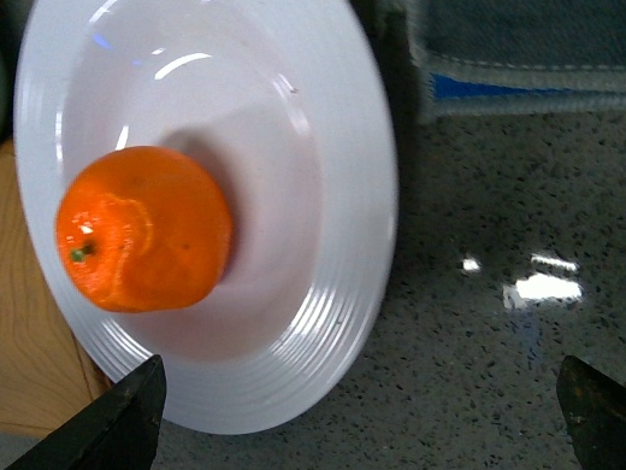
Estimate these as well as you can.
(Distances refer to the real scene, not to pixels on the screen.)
As the crow flies, point (63, 176) to point (396, 76) is 0.18 metres.
Point (343, 233) lies at a distance from point (460, 379) of about 0.08 metres.
As the crow flies, point (373, 145) to point (582, 371) is 0.09 metres.
Point (343, 233) has a depth from the camera of 0.16 metres.
Judging by eye, point (396, 76) is 0.18 metres from the camera.
